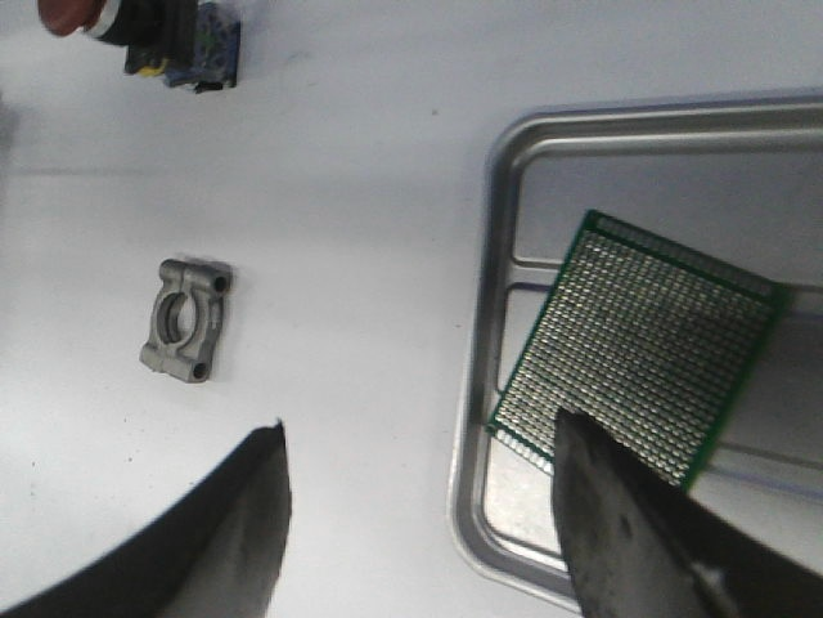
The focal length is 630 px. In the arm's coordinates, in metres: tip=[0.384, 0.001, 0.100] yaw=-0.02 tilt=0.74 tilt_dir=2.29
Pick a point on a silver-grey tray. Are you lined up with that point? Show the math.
Silver-grey tray: pixel (724, 179)
Going straight down, the gripper lands at: (584, 436)
Error right in the picture ~ 0.046 m
Error up in the picture ~ 0.071 m
Picture right, in the arm's axes = (cos(yaw), sin(yaw)) = (cos(-0.02), sin(-0.02)) = (1.000, -0.020)
Picture up, in the arm's axes = (-sin(yaw), cos(yaw)) = (0.020, 1.000)
Move = error right * picture right + error up * picture up = 0.046 * (1.000, -0.020) + 0.071 * (0.020, 1.000) = (0.047, 0.070) m
New position = tip + move = (0.384, 0.001) + (0.047, 0.070) = (0.431, 0.071) m
Distance to move = sqrt(0.047**2 + 0.070**2) = 0.084 m
Lined up (within 0.02 m)? 0.084 >= 0.02, so no
